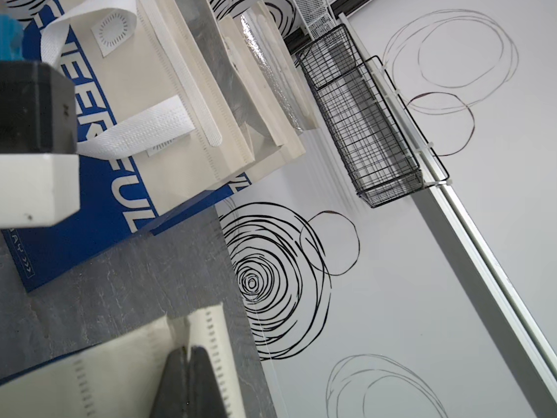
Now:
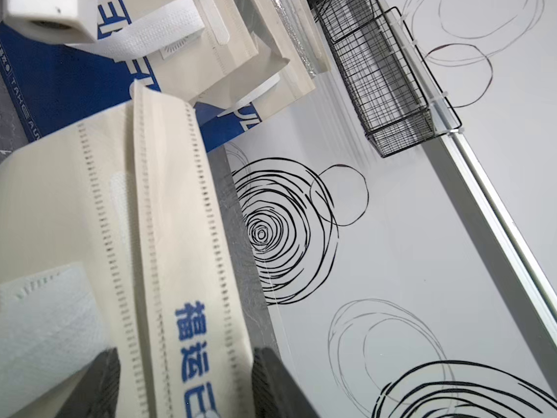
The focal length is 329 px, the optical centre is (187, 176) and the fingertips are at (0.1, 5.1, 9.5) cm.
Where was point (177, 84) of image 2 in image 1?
[165, 185]
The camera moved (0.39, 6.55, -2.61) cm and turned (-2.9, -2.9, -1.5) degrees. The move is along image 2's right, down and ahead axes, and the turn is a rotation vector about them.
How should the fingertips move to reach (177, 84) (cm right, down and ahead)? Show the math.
Match in image 1: (165, 185)
Lens distortion: small, but non-square pixels can throw off triangulation
Depth by eye ≈ 27.6 cm
Right of the camera ≈ -0.8 cm
Down from the camera ≈ -7.2 cm
From the fingertips = (right, down, depth) − fingertips = (-0.8, -7.2, 27.6) − (0.1, 5.1, 9.5) = (-0.9, -12.3, 18.1) cm
Between the fingers? no
